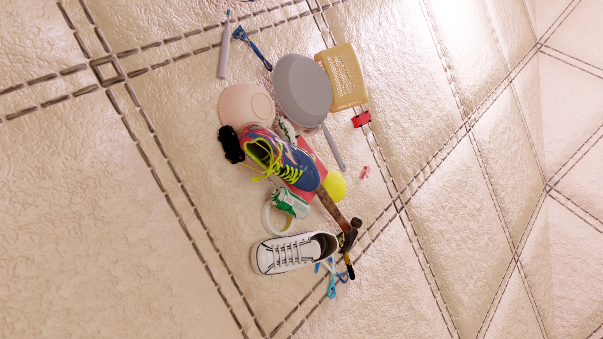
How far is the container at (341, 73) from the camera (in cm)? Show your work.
Edge pixels: (332, 47), (350, 108)
True size across the line of sight ≈ 18.7 cm
Apparent size = √((350 − 332)² + (108 − 47)²) = 64 px
Focal length ≈ 430 px
Depth = focal length × true size ÷ apparent size = 430 × 18.7 ÷ 64 = 125.6 cm
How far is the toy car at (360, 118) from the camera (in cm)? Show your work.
Edge pixels: (353, 123), (370, 114)
True size across the line of sight ≈ 6.4 cm
Apparent size = √((370 − 353)² + (123 − 114)²) = 19 px
Depth = focal length × true size ÷ apparent size = 430 × 6.4 ÷ 19 = 144.8 cm
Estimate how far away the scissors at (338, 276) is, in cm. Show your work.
Edge pixels: (330, 256), (335, 296)
True size across the line of sight ≈ 11.2 cm
Apparent size = √((335 − 330)² + (296 − 256)²) = 40 px
Depth = focal length × true size ÷ apparent size = 430 × 11.2 ÷ 40 = 120.4 cm
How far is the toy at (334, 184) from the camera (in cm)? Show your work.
Edge pixels: (327, 173), (343, 197)
True size across the line of sight ≈ 8.4 cm
Apparent size = √((343 − 327)² + (197 − 173)²) = 29 px
Depth = focal length × true size ÷ apparent size = 430 × 8.4 ÷ 29 = 124.6 cm
